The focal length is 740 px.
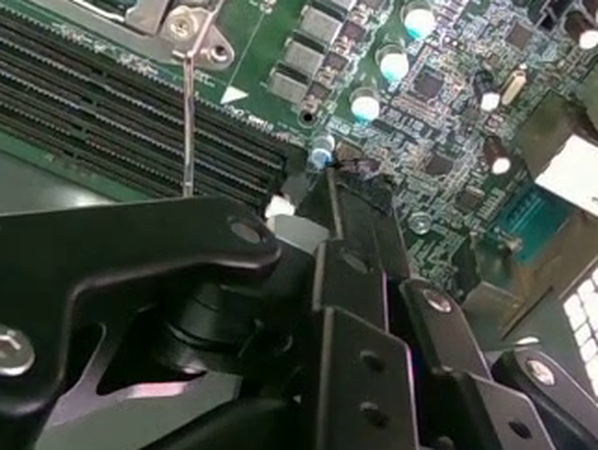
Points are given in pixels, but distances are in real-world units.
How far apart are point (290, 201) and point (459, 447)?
138 mm

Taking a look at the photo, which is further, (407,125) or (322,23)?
(407,125)

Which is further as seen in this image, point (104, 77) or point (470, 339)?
point (104, 77)

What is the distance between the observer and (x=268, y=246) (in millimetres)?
113

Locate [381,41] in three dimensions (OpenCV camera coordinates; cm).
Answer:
(2.3, -5.2, 21.2)

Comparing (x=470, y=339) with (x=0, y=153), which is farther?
(x=0, y=153)

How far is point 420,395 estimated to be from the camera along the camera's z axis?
0.106 metres

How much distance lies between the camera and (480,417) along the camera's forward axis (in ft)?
0.299

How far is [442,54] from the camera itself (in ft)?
0.698

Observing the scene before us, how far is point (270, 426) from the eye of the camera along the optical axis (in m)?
0.086

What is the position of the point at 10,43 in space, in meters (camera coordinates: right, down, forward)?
(-0.085, -0.053, 0.215)

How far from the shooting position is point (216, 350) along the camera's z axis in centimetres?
10.8

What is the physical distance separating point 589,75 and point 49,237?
172 millimetres

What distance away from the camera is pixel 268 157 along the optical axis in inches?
9.12

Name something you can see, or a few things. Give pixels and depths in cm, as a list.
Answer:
- thin metal rod (190, 112): 19.8 cm

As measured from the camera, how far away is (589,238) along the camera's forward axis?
21.3 cm

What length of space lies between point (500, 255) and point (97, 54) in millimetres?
141

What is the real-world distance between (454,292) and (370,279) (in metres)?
0.132
